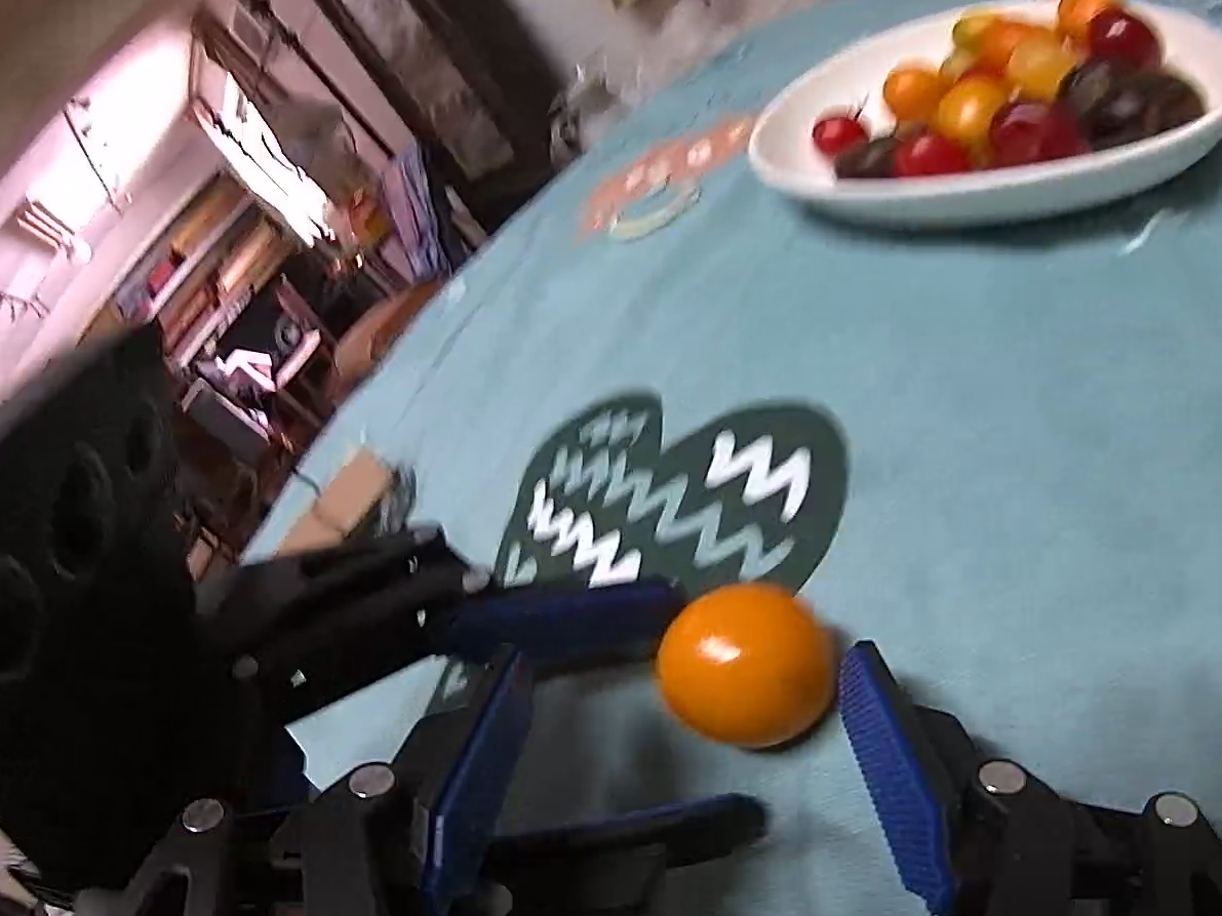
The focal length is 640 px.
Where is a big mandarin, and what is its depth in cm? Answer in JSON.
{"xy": [747, 661], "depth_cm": 12.4}
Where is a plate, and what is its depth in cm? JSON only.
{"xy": [1083, 180], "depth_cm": 15.7}
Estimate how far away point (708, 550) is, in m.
0.187
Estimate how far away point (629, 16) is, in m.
1.153
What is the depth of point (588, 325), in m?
0.319
